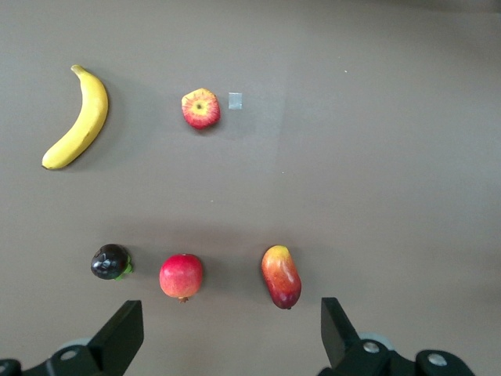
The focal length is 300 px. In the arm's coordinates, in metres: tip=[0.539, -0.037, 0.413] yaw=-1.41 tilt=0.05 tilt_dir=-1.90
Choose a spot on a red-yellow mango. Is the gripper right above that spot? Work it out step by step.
Red-yellow mango: at (281, 276)
Going straight down, the gripper lands at: (237, 199)
Gap right in the picture ≈ 0.077 m
Gap up in the picture ≈ -0.136 m
Picture right, in the arm's axes = (cos(yaw), sin(yaw)) = (cos(-1.41), sin(-1.41)) = (0.160, -0.987)
Picture up, in the arm's axes = (-sin(yaw), cos(yaw)) = (0.987, 0.160)
Move = gap right × picture right + gap up × picture up = 0.077 × (0.160, -0.987) + (-0.136) × (0.987, 0.160) = (-0.122, -0.098) m
Target = tip + move = (0.539, -0.037) + (-0.122, -0.098) = (0.417, -0.135) m
Distance to move = √((-0.122)² + (-0.098)²) = 0.156 m
Lined up (within 0.02 m)? 0.156 ≥ 0.02, so no
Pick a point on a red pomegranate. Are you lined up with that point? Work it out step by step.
Red pomegranate: at (181, 276)
Going straight down, the gripper lands at: (237, 199)
Gap right in the picture ≈ -0.100 m
Gap up in the picture ≈ -0.123 m
Picture right, in the arm's axes = (cos(yaw), sin(yaw)) = (cos(-1.41), sin(-1.41)) = (0.160, -0.987)
Picture up, in the arm's axes = (-sin(yaw), cos(yaw)) = (0.987, 0.160)
Move = gap right × picture right + gap up × picture up = -0.100 × (0.160, -0.987) + (-0.123) × (0.987, 0.160) = (-0.137, 0.079) m
Target = tip + move = (0.539, -0.037) + (-0.137, 0.079) = (0.402, 0.042) m
Distance to move = √((-0.137)² + 0.079²) = 0.158 m
Lined up (within 0.02 m)? 0.158 ≥ 0.02, so no
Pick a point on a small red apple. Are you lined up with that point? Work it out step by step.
Small red apple: at (200, 108)
Going straight down, the gripper lands at: (237, 199)
Gap right in the picture ≈ -0.058 m
Gap up in the picture ≈ 0.162 m
Picture right, in the arm's axes = (cos(yaw), sin(yaw)) = (cos(-1.41), sin(-1.41)) = (0.160, -0.987)
Picture up, in the arm's axes = (-sin(yaw), cos(yaw)) = (0.987, 0.160)
Move = gap right × picture right + gap up × picture up = -0.058 × (0.160, -0.987) + 0.162 × (0.987, 0.160) = (0.151, 0.083) m
Target = tip + move = (0.539, -0.037) + (0.151, 0.083) = (0.690, 0.046) m
Distance to move = √(0.151² + 0.083²) = 0.172 m
Lined up (within 0.02 m)? 0.172 ≥ 0.02, so no
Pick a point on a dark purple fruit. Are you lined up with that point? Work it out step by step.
Dark purple fruit: at (109, 262)
Going straight down, the gripper lands at: (237, 199)
Gap right in the picture ≈ -0.225 m
Gap up in the picture ≈ -0.097 m
Picture right, in the arm's axes = (cos(yaw), sin(yaw)) = (cos(-1.41), sin(-1.41)) = (0.160, -0.987)
Picture up, in the arm's axes = (-sin(yaw), cos(yaw)) = (0.987, 0.160)
Move = gap right × picture right + gap up × picture up = -0.225 × (0.160, -0.987) + (-0.097) × (0.987, 0.160) = (-0.132, 0.207) m
Target = tip + move = (0.539, -0.037) + (-0.132, 0.207) = (0.407, 0.170) m
Distance to move = √((-0.132)² + 0.207²) = 0.246 m
Lined up (within 0.02 m)? 0.246 ≥ 0.02, so no
